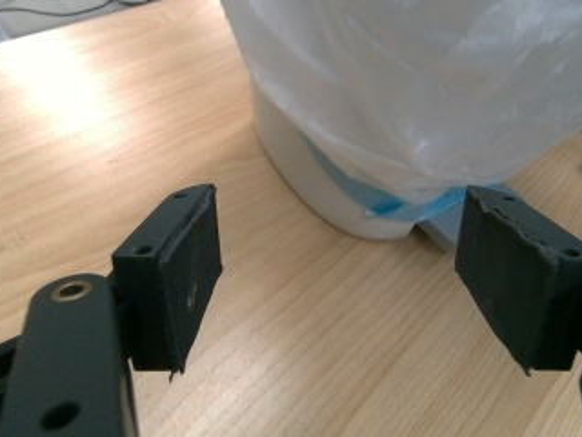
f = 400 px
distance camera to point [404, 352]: 8 inches
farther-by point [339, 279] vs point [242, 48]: 3 inches
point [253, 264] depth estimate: 10 inches
